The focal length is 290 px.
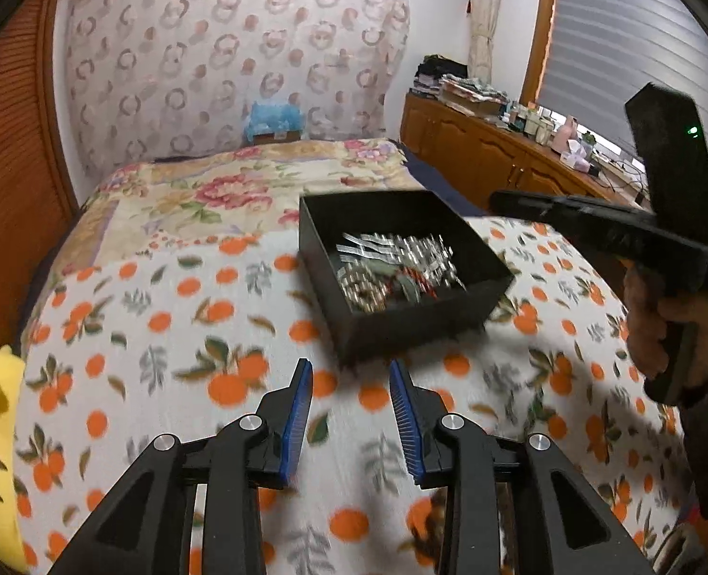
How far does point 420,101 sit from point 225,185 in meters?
1.573

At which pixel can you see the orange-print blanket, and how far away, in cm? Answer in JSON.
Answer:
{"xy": [161, 341], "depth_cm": 17.9}

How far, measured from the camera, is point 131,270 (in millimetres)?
220

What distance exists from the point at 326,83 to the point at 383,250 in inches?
75.29

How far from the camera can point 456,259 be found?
24.6cm

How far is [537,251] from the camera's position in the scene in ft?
1.075

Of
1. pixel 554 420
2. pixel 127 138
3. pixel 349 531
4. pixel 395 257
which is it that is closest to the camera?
pixel 349 531

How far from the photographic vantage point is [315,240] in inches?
7.67

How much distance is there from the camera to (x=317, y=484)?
134mm

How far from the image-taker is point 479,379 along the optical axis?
0.632 feet

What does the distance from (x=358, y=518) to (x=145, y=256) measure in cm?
28.1

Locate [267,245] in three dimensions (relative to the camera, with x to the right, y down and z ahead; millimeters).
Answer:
(-81, -39, 264)

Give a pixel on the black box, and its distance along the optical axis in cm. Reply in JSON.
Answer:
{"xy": [402, 274], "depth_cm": 22.6}

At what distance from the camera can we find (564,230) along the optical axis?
13.4 cm

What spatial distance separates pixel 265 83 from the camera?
1.491 metres

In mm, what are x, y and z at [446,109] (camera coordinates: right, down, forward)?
(590, -1144, 1564)

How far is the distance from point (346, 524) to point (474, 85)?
1.885m

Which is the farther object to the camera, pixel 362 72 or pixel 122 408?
pixel 362 72

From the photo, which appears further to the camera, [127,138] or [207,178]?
[127,138]
